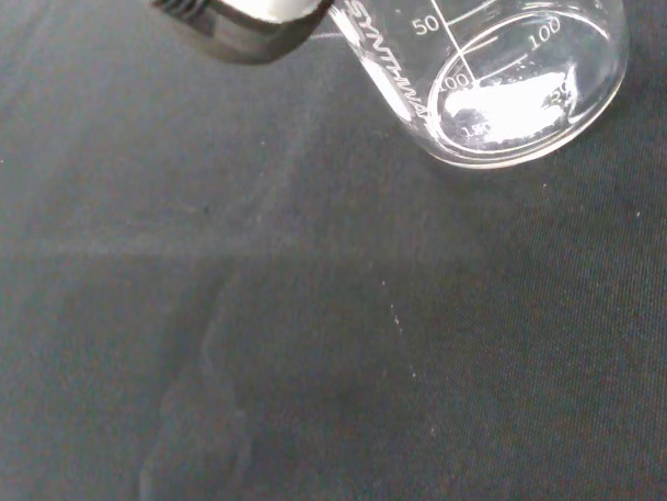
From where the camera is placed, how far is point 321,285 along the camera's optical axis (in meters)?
0.20

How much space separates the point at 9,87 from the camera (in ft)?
1.30

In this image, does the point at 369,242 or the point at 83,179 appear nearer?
the point at 369,242

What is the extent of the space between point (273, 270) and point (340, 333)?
37 millimetres

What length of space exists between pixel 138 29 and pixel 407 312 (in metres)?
0.24

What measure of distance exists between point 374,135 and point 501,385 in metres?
0.10

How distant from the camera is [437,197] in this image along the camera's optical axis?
0.626 ft

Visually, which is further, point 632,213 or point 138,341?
point 138,341

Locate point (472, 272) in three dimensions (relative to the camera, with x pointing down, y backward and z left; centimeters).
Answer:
(0.6, -17.3, -3.6)

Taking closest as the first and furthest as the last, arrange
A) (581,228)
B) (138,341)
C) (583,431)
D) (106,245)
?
(583,431), (581,228), (138,341), (106,245)

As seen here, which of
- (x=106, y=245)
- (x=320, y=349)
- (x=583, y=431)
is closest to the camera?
(x=583, y=431)

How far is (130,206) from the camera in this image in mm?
271

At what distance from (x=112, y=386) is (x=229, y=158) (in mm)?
91

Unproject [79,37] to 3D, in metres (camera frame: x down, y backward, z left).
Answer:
(-0.118, -0.377, 0.141)

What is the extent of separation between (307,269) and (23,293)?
0.14 m

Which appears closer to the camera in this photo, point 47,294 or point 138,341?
point 138,341

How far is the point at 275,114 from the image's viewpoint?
0.25 m

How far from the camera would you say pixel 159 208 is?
0.26m

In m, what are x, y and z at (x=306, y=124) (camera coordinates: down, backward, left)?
(-0.045, -0.237, 0.010)

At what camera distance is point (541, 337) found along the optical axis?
15.5 centimetres

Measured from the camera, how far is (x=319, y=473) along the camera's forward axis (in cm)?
16.9

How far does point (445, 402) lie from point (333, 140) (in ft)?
0.34

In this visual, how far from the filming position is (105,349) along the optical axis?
0.776ft
